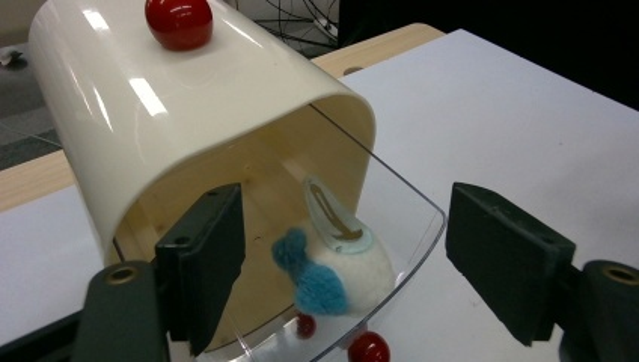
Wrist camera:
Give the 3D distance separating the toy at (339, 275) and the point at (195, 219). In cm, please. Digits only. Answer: 9.2
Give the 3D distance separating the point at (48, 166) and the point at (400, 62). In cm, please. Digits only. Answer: 52.0
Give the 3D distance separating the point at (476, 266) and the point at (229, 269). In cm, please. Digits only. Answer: 6.6
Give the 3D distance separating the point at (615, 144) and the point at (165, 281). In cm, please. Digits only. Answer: 56.1
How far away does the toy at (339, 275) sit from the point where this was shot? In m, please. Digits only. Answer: 0.152
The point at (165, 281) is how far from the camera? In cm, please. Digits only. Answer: 6.6
